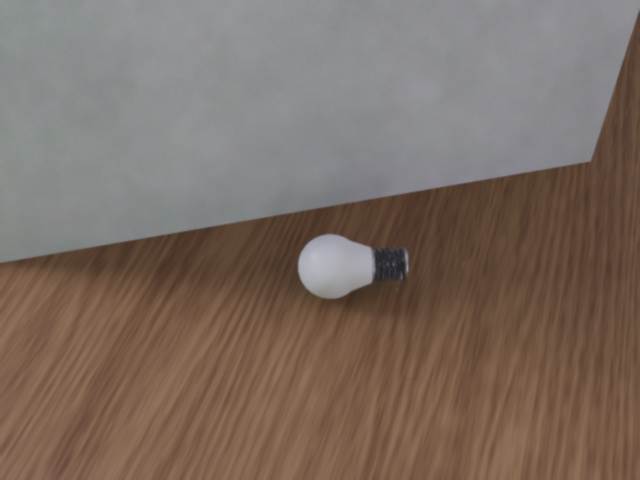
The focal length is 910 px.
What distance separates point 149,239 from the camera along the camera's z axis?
1.062 feet

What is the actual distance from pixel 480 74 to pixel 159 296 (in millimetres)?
133

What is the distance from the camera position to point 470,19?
0.292 metres

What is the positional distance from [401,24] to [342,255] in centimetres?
7.6

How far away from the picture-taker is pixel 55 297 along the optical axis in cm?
30.4

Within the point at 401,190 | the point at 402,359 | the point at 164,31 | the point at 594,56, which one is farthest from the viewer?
the point at 401,190

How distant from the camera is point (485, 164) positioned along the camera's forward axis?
0.344 m

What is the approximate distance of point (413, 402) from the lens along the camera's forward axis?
0.916ft

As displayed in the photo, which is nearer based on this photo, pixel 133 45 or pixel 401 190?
pixel 133 45

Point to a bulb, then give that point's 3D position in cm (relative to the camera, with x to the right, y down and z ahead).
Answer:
(348, 265), at (0.9, 0.8, 29.3)

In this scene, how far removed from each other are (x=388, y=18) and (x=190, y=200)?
93 millimetres

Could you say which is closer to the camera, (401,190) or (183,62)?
(183,62)

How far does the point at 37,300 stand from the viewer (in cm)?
30.3

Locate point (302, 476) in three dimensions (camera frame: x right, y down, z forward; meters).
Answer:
(-0.005, 0.068, 0.261)

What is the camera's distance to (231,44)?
27.5 centimetres

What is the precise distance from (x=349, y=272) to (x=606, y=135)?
141 millimetres

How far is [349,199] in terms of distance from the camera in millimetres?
338

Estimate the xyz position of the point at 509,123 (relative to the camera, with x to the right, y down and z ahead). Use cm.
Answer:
(6.9, -4.2, 33.1)
